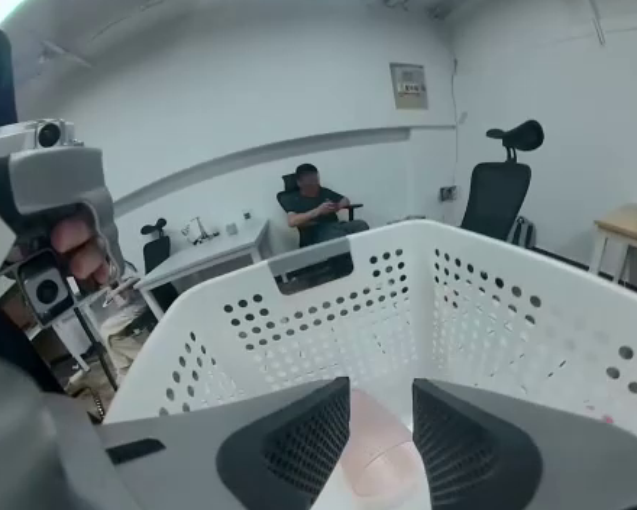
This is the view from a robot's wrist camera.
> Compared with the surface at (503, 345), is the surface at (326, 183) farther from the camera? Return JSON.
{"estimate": true}
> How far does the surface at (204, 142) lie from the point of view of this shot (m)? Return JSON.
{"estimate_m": 2.0}
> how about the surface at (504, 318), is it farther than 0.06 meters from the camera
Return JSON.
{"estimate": true}
